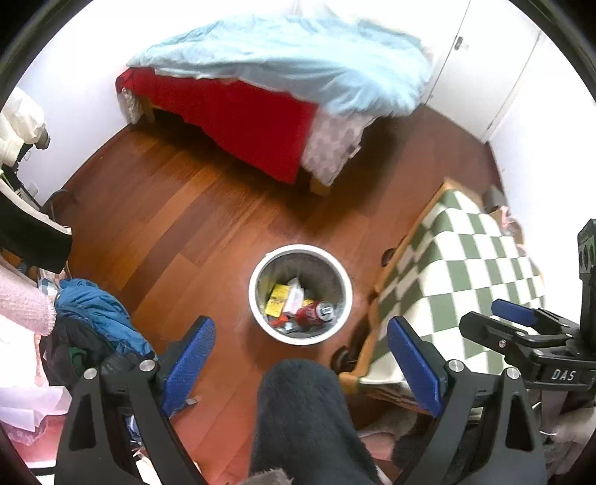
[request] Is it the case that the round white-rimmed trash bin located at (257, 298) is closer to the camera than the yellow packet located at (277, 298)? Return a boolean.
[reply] True
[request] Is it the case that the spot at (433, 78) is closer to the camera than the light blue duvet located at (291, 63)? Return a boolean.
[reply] False
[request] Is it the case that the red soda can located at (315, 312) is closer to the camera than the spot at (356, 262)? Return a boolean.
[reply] True
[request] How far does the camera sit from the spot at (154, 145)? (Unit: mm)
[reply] 1065 mm
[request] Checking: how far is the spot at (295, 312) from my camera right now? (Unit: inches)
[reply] 25.7 in
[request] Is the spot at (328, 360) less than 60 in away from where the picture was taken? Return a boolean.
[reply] True
